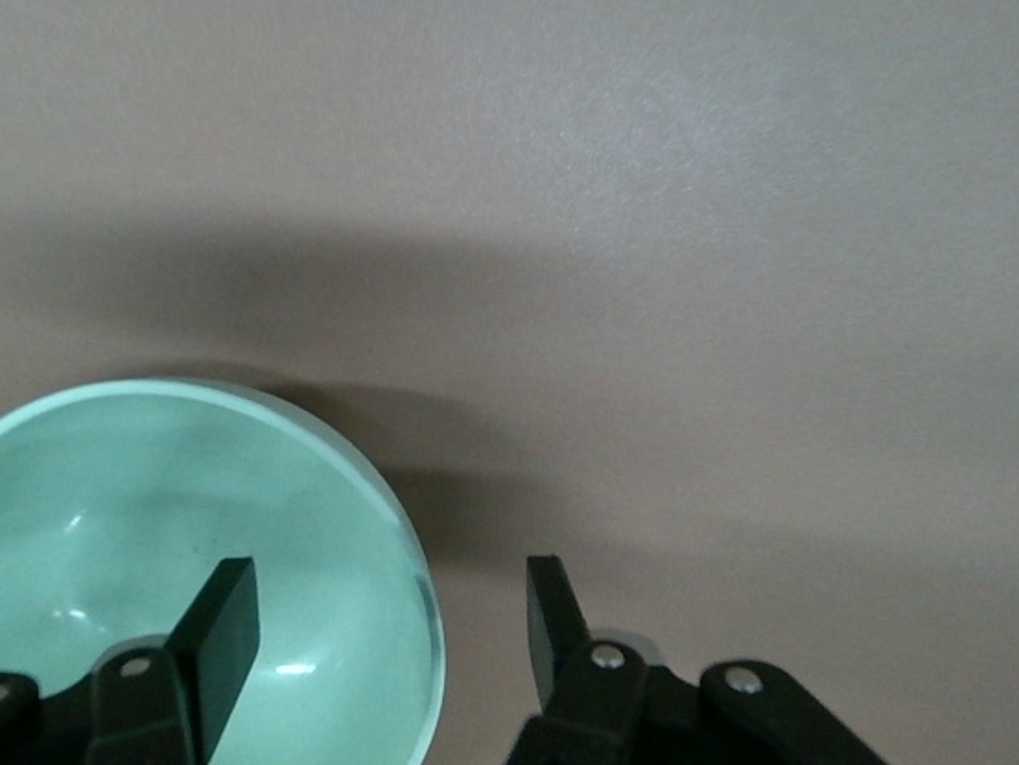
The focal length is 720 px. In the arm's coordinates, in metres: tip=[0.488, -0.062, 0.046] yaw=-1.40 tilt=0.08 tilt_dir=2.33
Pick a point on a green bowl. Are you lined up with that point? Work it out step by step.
Green bowl: pixel (72, 529)
Going straight down, the gripper lands at: (413, 498)
Offset right in the picture ≈ -0.102 m
Offset up in the picture ≈ -0.009 m
Picture right, in the arm's axes = (cos(yaw), sin(yaw)) = (cos(-1.40), sin(-1.40)) = (0.170, -0.985)
Picture up, in the arm's axes = (-sin(yaw), cos(yaw)) = (0.985, 0.170)
Move = offset right · picture right + offset up · picture up = -0.102 · (0.170, -0.985) + (-0.009) · (0.985, 0.170) = (-0.026, 0.099) m
Target = tip + move = (0.488, -0.062) + (-0.026, 0.099) = (0.462, 0.037) m
Length of the move = √((-0.026)² + 0.099²) = 0.102 m
Lined up (within 0.02 m)? 0.102 ≥ 0.02, so no
